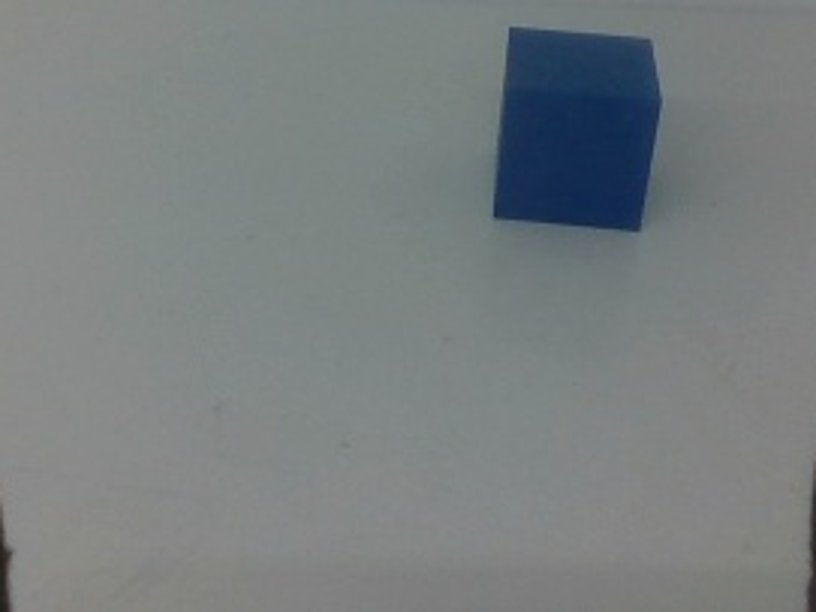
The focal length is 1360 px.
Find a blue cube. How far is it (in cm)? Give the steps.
Position in the image: (582, 79)
Endpoints: (571, 225), (587, 33)
Size in pixels = √((587 - 571)² + (225 - 33)²) = 193 px
Actual size ≈ 6.8 cm
Depth = focal length × actual size / size in pixels = 1360 × 6.8 / 193 = 47.9 cm
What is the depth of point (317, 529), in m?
0.34
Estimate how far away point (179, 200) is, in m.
0.48
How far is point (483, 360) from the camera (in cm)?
40.6
